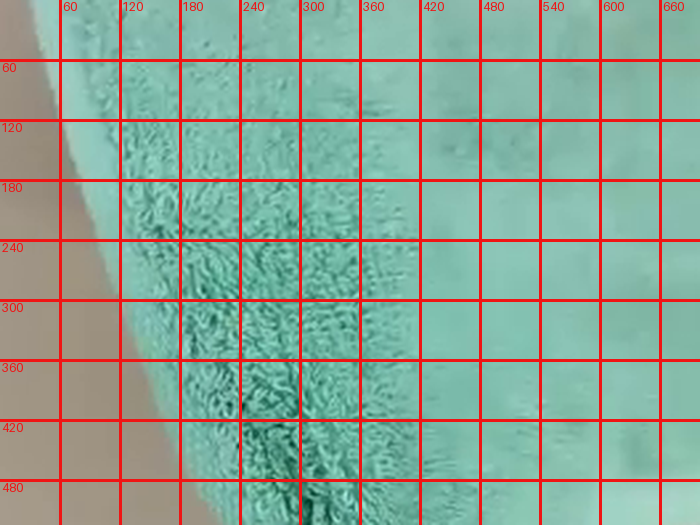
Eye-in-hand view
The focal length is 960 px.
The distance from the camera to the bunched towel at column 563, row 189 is 26 cm.
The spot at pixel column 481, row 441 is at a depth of 26 cm.
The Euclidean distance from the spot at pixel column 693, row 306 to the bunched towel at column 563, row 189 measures 5 cm.
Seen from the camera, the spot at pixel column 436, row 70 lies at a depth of 24 cm.
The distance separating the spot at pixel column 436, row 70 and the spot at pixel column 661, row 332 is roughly 10 cm.
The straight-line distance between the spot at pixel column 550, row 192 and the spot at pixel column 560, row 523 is 10 cm.
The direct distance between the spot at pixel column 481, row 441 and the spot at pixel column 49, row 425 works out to 12 cm.
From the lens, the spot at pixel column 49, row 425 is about 26 cm away.
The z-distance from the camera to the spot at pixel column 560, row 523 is 27 cm.
